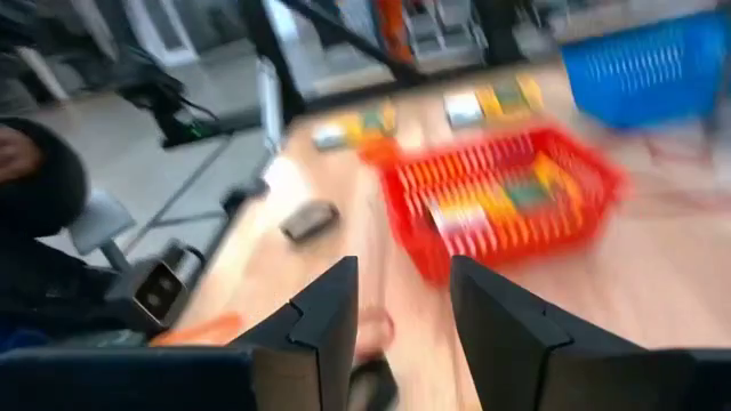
For the spot at <470, 280> and the spot at <487, 243>, which is farther from the camera?
the spot at <487, 243>
Find which of the spot at <517, 365> and the spot at <382, 255> lies farther from the camera.
The spot at <382, 255> is more distant.
Please tell me the depth of the spot at <152, 265> as seen from the camera. I need it in inches. No need to be exact.
12 inches, roughly.
Camera distance of the spot at <595, 204>? I need it in inches. No need to be exact.
9 inches, roughly.
Guess how far the spot at <288, 22> is from the lens. I need it in inches. No need to be exact.
Estimated at 25 inches.
The spot at <382, 255> and the spot at <487, 243>: distance? I need it in inches. No need to be exact.
It comes to 4 inches.
